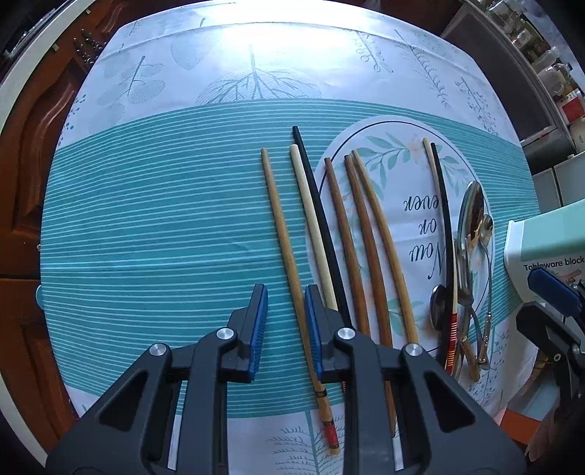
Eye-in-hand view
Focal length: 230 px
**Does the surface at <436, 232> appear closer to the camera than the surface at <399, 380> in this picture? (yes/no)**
no

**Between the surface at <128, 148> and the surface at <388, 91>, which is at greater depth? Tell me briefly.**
Probably the surface at <388, 91>.

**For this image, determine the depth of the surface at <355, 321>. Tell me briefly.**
About 12.8 cm from the camera.

